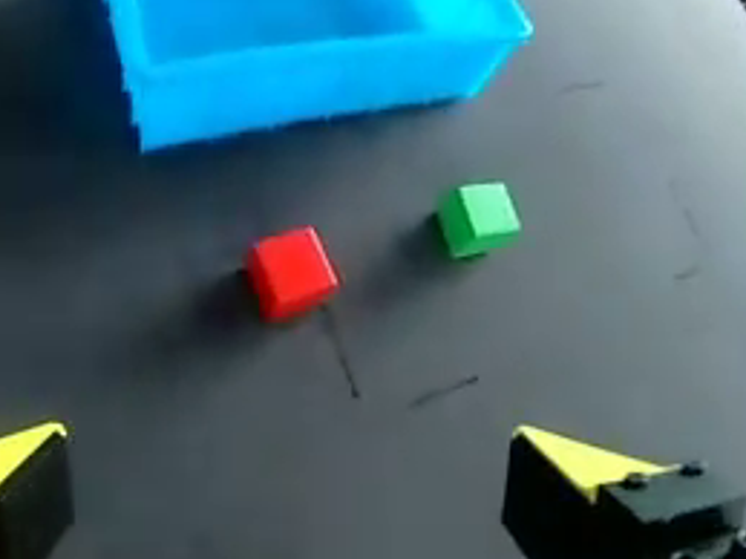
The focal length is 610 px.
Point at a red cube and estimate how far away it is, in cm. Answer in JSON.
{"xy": [289, 272], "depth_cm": 26.5}
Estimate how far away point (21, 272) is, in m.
0.266
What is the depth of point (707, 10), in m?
0.550
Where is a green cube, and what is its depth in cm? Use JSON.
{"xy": [479, 217], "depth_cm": 30.3}
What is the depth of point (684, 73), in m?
0.468
